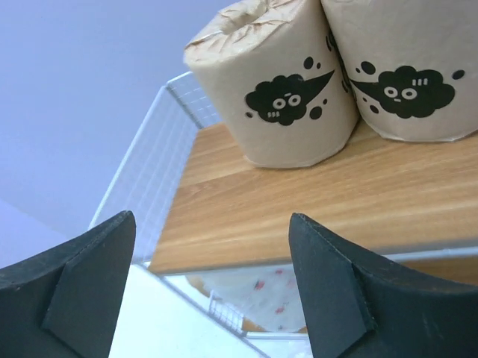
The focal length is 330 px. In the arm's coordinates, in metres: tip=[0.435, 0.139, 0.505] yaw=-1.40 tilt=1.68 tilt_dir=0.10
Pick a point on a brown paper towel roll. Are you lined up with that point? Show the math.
Brown paper towel roll: at (261, 59)
Going straight down, the gripper lands at: (287, 294)
Gap right in the picture ≈ 0.044 m (measured parallel to the ground, though from here the point appears left of the landing spot)
Gap up in the picture ≈ 0.096 m
Picture right, in the arm's axes = (cos(yaw), sin(yaw)) = (cos(-1.40), sin(-1.40)) = (0.170, -0.985)
Picture up, in the arm's axes = (-sin(yaw), cos(yaw)) = (0.985, 0.170)
Move = gap right · picture right + gap up · picture up = 0.044 · (0.170, -0.985) + 0.096 · (0.985, 0.170) = (0.102, -0.027) m
Target = tip + move = (0.435, 0.139) + (0.102, -0.027) = (0.537, 0.112) m
Distance to move = √(0.102² + (-0.027)²) = 0.106 m
Lined up (within 0.02 m)? 0.106 ≥ 0.02, so no
